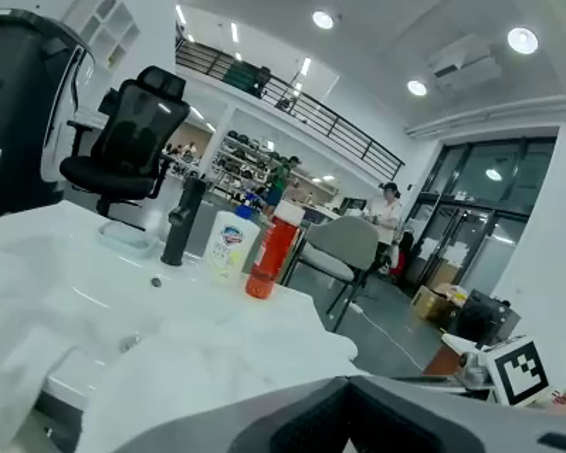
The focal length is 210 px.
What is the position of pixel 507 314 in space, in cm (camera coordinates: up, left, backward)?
(-85.8, -236.0, -135.1)

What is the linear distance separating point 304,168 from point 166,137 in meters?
5.107

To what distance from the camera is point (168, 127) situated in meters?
1.457

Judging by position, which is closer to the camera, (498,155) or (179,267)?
(179,267)

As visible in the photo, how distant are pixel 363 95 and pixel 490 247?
5.468 m

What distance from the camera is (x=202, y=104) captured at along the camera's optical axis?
5.730 m

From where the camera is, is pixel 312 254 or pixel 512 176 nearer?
pixel 312 254

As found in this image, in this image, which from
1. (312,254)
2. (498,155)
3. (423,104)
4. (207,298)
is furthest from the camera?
(423,104)

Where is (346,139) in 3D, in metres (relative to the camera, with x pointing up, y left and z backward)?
(2.591, -1.745, -6.052)

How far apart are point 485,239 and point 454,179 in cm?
212.2

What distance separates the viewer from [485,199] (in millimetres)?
3206

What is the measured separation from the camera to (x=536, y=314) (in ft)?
4.418

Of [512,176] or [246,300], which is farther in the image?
[512,176]

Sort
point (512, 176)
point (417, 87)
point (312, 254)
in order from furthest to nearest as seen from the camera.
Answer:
point (417, 87) > point (512, 176) > point (312, 254)

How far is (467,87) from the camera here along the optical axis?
362.5 cm

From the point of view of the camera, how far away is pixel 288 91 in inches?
228.42

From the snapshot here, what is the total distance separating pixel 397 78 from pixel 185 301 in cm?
679.5

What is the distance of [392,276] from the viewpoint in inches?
181.18

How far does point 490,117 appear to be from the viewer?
3338 millimetres

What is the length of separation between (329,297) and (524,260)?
117.89 inches

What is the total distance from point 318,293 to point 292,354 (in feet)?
5.987

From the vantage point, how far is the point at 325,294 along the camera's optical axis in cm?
208.0

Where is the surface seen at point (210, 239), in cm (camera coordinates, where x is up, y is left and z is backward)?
(-2.3, 14.8, -45.0)
